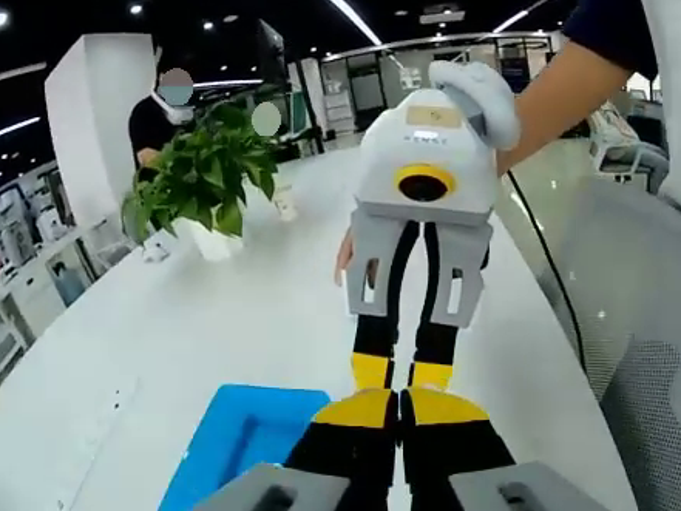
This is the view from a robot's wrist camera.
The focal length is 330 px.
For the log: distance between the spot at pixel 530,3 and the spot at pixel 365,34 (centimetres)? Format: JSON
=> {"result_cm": 298.3}
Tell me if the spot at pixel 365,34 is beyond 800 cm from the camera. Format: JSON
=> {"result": false}
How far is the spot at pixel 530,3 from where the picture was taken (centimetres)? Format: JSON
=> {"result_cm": 340.8}
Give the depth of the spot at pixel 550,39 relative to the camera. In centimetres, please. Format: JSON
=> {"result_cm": 416.4}
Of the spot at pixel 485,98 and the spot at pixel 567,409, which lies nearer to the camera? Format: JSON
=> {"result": "spot at pixel 485,98"}
